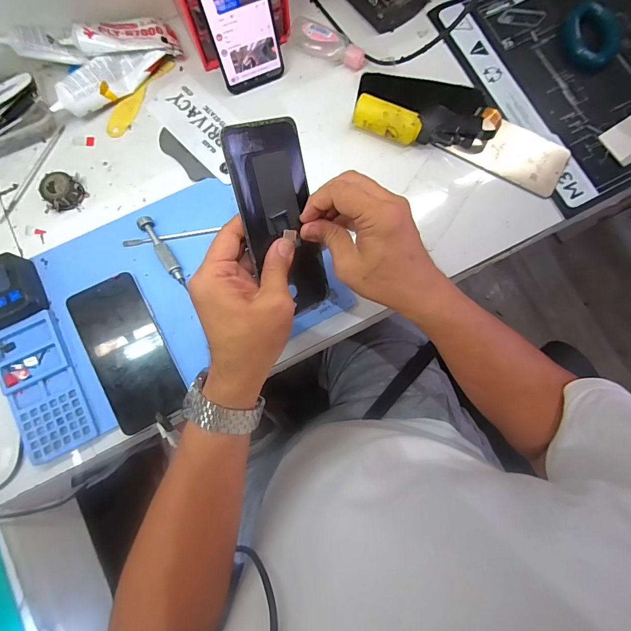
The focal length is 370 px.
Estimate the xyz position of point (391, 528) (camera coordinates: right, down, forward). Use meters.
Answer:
(0.052, 0.148, 0.256)

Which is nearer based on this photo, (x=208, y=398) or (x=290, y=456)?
(x=208, y=398)

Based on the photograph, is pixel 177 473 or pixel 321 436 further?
pixel 321 436

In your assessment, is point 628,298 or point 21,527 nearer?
point 21,527

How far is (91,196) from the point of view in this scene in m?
0.449

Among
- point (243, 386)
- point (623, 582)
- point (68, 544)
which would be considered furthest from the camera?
point (68, 544)

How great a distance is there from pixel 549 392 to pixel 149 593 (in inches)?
14.85

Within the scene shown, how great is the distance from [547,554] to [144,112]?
0.584m

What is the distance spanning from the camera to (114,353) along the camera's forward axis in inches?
15.57

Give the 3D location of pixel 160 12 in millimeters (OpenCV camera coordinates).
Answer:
(-204, -399, 482)

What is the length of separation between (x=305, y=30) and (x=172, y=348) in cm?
43.0

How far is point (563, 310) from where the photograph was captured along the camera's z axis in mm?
1169

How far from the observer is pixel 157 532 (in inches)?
11.62

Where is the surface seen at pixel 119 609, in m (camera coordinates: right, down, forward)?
(-0.153, 0.230, 0.292)

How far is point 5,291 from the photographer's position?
393 mm

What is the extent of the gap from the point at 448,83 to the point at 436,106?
53 millimetres

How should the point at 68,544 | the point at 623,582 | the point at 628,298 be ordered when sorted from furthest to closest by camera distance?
the point at 628,298 → the point at 68,544 → the point at 623,582

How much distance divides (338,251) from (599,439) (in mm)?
257

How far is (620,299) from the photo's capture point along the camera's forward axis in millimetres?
1180

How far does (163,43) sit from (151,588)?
0.575 meters

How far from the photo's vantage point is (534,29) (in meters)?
0.487

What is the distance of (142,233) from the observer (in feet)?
1.414

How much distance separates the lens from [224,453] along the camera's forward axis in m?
0.299
